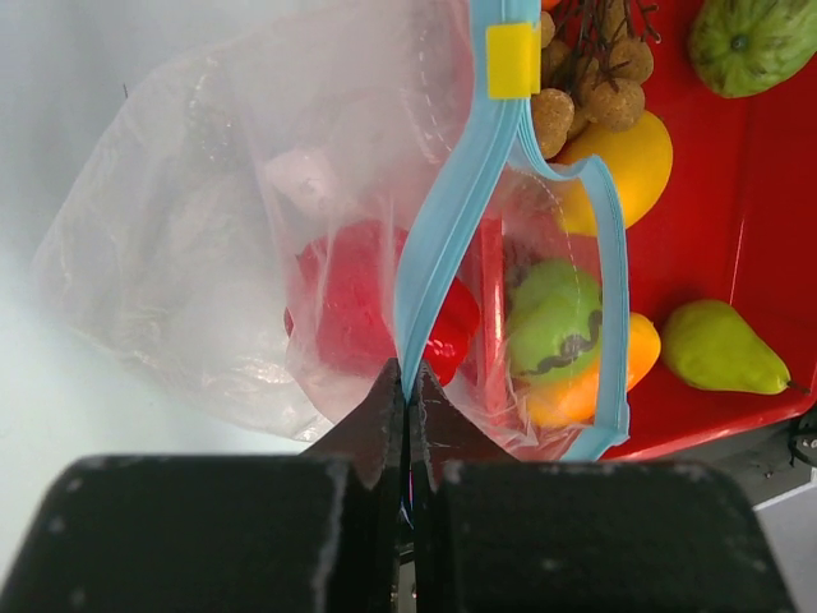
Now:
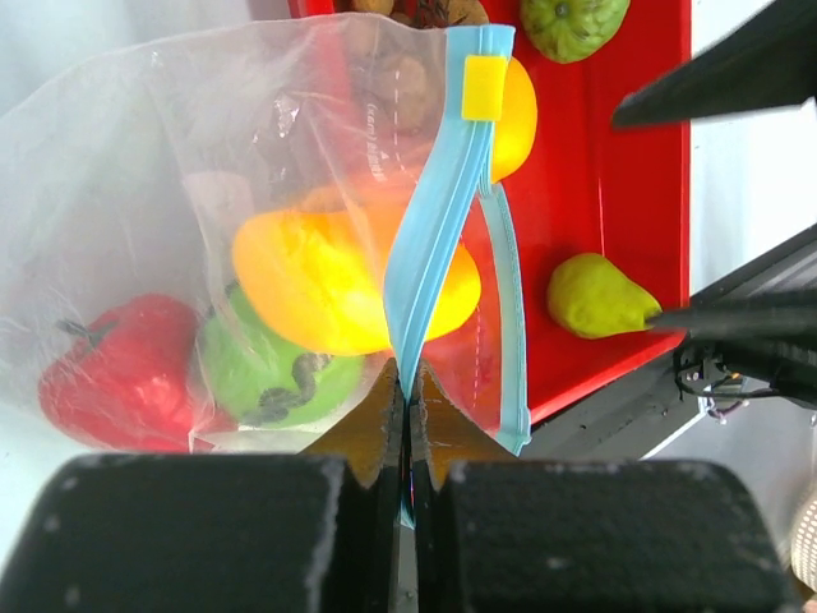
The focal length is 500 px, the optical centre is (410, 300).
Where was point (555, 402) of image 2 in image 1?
[653, 449]
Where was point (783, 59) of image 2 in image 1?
out of view
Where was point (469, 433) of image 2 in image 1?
on the gripper
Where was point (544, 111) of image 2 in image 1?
[694, 146]
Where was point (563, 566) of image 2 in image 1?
on the gripper
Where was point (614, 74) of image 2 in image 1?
[785, 112]
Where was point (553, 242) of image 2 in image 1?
[678, 282]
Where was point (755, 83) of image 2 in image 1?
out of view
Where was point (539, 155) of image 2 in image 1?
[680, 191]
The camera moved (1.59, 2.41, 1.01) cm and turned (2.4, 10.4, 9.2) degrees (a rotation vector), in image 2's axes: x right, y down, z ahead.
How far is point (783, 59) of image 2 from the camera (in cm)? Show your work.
Match in image 1: out of view, so can't triangulate
Estimated depth ~ 15.3 cm
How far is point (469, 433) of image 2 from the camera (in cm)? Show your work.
Match in image 1: it moves with the camera, so can't triangulate
Estimated depth ~ 9.0 cm
